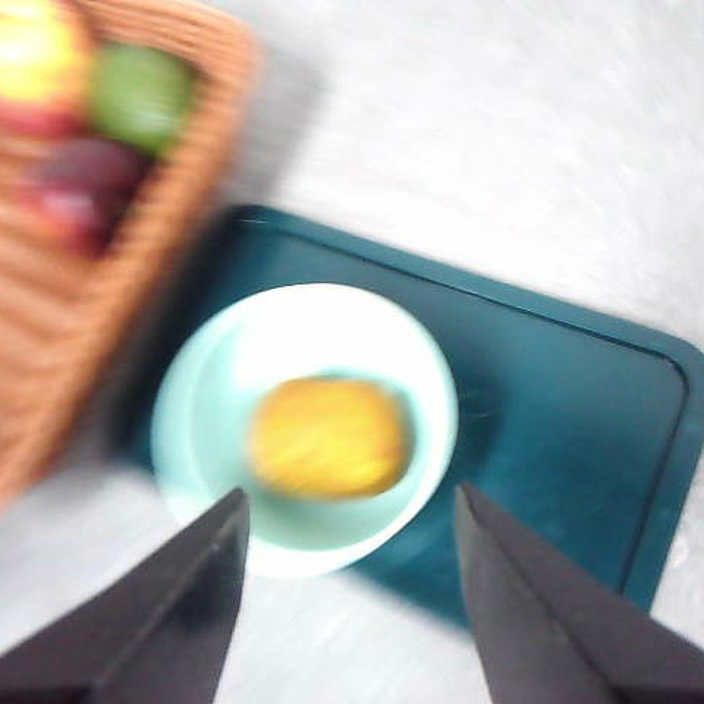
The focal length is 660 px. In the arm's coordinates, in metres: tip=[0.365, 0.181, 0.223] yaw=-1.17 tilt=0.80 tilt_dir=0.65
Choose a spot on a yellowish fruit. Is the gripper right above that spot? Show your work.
Yellowish fruit: at (143, 100)
Spot straight below the gripper: (453, 578)
Error right in the image ≈ -0.138 m
Error up in the image ≈ 0.226 m
Image right, in the arm's axes = (cos(yaw), sin(yaw)) = (cos(-1.17), sin(-1.17)) = (0.390, -0.921)
Image up, in the arm's axes = (-sin(yaw), cos(yaw)) = (0.921, 0.390)
Move = error right · image right + error up · image up = -0.138 · (0.390, -0.921) + 0.226 · (0.921, 0.390) = (0.154, 0.215) m
New position = tip + move = (0.365, 0.181) + (0.154, 0.215) = (0.519, 0.396) m
Distance to move = √(0.154² + 0.215²) = 0.264 m
Lined up (within 0.02 m)? 0.264 ≥ 0.02, so no
